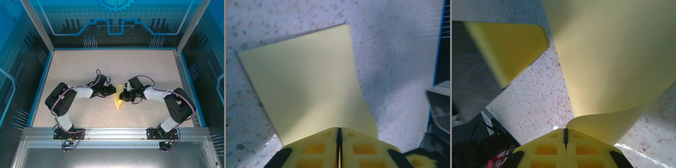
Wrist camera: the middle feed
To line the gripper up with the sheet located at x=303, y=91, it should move 1.1 inches left and 0.8 inches up.
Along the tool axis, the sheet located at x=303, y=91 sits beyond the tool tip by 0.9 inches.
